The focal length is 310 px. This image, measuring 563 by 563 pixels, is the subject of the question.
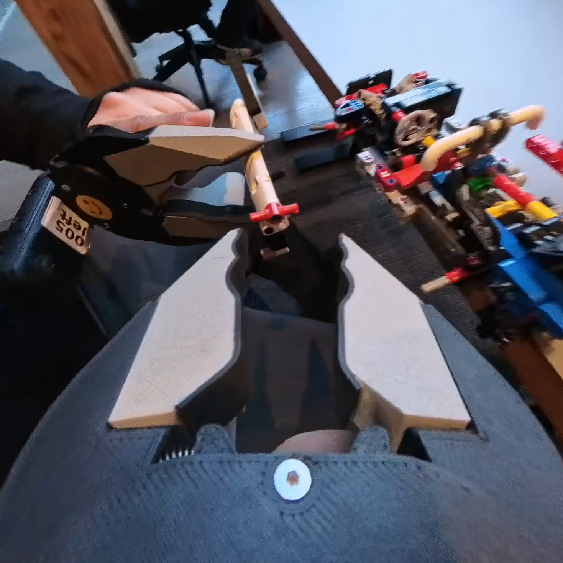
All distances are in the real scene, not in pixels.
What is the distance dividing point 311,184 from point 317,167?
0.330ft

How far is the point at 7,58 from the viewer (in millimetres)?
2279

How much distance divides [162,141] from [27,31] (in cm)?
367.4

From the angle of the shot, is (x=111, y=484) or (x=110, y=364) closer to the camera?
(x=111, y=484)

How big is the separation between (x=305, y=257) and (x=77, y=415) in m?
0.65

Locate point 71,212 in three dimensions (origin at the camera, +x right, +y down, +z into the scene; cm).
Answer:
(-15.7, -5.3, 23.5)

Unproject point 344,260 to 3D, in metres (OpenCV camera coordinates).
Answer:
(0.024, -0.008, 0.114)

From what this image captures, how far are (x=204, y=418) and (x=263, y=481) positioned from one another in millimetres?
22

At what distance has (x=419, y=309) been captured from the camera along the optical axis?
9.0 cm

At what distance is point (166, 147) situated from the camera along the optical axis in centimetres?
17.3

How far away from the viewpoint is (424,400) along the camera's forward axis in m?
0.07

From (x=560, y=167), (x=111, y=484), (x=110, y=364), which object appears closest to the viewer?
(x=111, y=484)

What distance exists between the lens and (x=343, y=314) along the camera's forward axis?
0.297 ft

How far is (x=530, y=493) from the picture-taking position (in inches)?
2.06

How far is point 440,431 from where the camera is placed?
0.202 feet

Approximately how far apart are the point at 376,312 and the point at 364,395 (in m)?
0.03

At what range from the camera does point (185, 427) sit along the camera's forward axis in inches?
2.56

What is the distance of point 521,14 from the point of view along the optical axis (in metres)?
0.34

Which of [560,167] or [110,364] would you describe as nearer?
[110,364]

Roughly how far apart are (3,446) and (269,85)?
1816 mm

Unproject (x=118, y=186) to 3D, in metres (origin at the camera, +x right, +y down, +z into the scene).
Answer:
(-0.109, -0.065, 0.209)

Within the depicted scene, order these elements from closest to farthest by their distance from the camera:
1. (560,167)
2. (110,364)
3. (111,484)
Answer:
1. (111,484)
2. (110,364)
3. (560,167)
